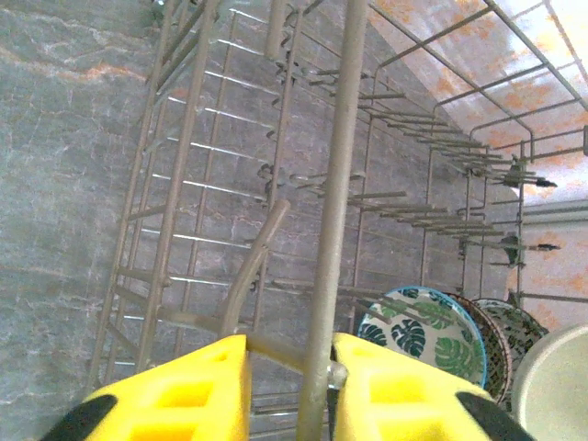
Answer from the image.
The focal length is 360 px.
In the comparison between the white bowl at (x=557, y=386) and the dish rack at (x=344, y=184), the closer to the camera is the dish rack.
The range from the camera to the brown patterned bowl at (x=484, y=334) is 32.5 cm.
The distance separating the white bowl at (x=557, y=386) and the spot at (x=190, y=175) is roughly 29.7 cm.
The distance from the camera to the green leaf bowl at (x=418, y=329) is 36.1 cm.
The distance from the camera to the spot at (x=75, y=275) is 25.0 cm.
